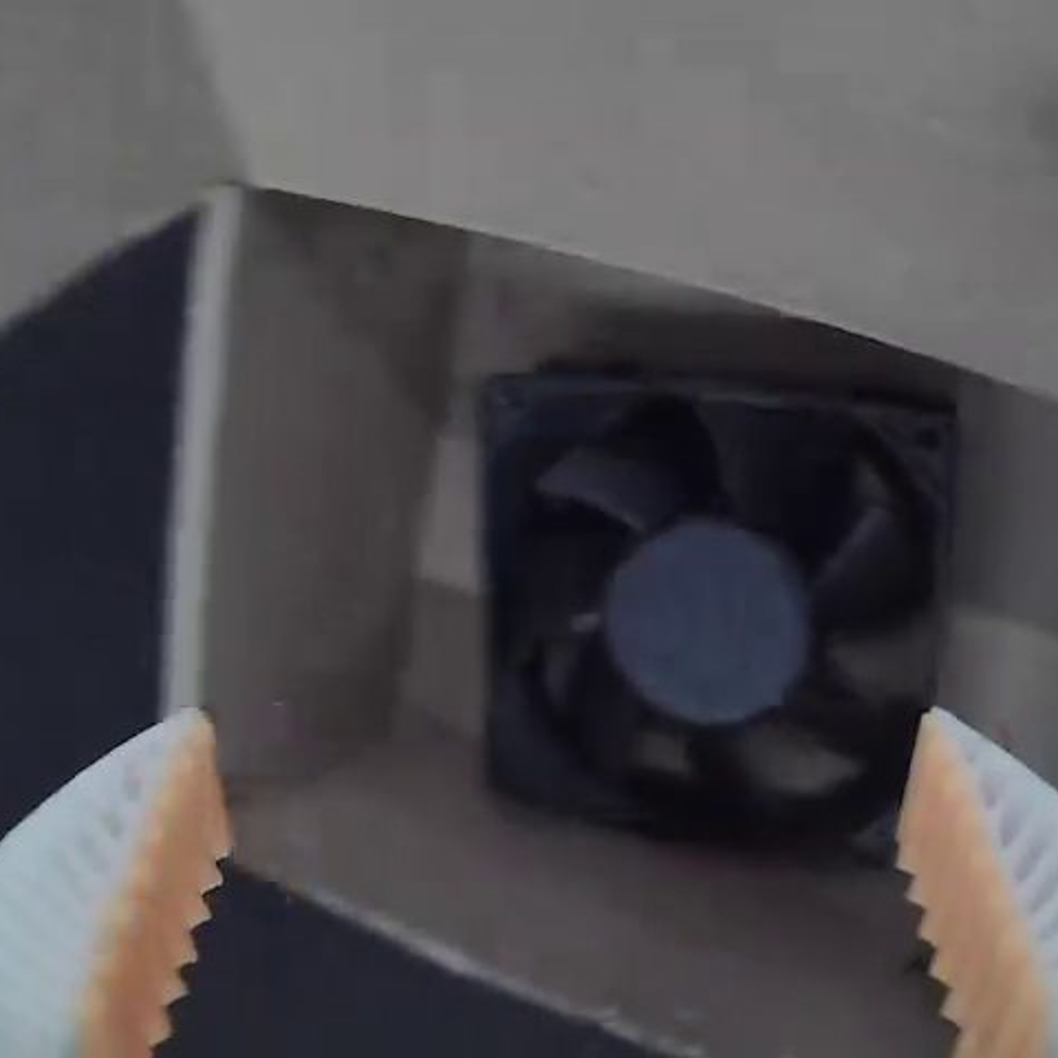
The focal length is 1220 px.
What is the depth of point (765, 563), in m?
0.233
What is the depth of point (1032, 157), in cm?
12.3
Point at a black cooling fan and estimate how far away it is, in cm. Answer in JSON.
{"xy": [717, 609], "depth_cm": 23.9}
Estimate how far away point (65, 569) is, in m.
0.349
